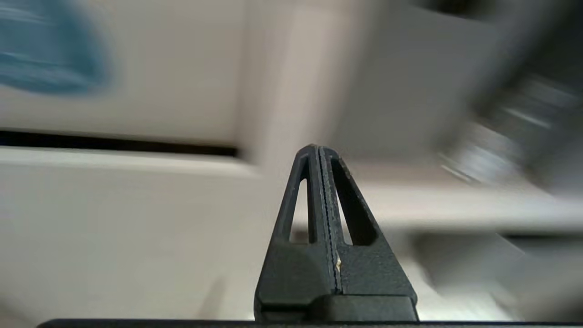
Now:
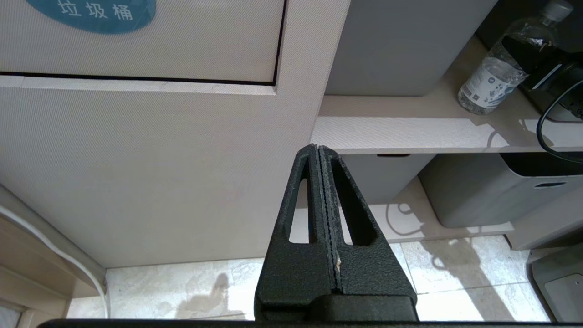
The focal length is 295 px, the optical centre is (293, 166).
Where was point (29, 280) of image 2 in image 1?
out of view
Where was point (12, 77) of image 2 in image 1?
out of view
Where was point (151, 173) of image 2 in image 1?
[91, 251]
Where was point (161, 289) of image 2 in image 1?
out of view
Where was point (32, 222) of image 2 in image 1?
out of view
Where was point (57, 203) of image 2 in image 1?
out of view
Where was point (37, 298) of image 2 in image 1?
out of view
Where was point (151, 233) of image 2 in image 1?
[97, 307]
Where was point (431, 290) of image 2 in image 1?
out of view
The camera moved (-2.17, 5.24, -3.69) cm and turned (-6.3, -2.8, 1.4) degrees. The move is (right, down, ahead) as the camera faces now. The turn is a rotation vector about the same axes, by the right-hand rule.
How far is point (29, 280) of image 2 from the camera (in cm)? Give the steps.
Same point in image 1: out of view, so can't triangulate
Depth: about 45.8 cm
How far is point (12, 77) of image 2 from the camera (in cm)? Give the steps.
Same point in image 1: out of view, so can't triangulate
Depth: about 25.1 cm
